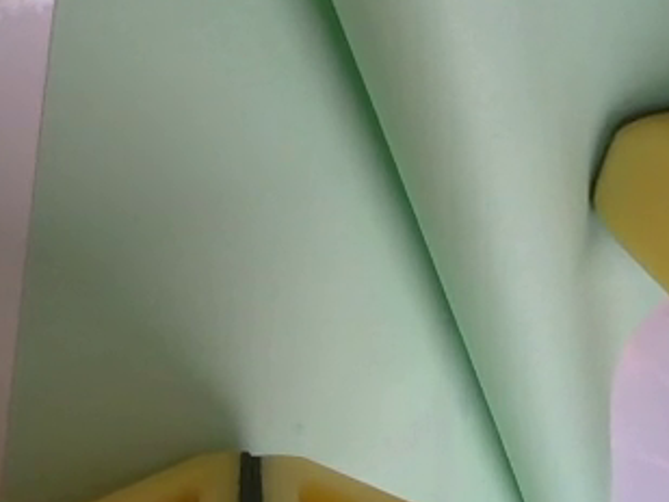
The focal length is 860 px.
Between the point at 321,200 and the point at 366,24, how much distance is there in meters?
0.020

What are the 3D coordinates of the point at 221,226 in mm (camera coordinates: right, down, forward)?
(-12, -3, 87)

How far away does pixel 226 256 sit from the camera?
0.290ft

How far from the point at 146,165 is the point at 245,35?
0.054ft

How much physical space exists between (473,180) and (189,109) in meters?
0.035

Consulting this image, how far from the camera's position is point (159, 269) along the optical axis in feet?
0.272

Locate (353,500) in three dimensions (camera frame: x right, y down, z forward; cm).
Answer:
(0.2, 2.3, 8.2)

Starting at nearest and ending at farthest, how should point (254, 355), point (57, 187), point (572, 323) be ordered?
point (57, 187), point (254, 355), point (572, 323)

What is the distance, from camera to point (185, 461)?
90 millimetres

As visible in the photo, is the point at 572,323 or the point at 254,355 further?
the point at 572,323

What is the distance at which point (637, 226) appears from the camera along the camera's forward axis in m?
0.110

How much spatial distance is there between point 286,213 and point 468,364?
0.143 ft

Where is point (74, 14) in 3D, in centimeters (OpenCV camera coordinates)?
(-2.2, -2.0, 7.0)

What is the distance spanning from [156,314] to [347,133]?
3.0 cm

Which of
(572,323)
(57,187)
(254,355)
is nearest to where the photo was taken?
(57,187)

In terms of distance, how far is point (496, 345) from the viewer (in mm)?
115

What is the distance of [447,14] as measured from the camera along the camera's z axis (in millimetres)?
88

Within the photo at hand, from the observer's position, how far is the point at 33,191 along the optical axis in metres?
0.072

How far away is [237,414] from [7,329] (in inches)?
1.18

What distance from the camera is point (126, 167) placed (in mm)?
78

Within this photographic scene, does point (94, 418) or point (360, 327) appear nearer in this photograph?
point (94, 418)

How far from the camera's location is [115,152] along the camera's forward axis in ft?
0.251
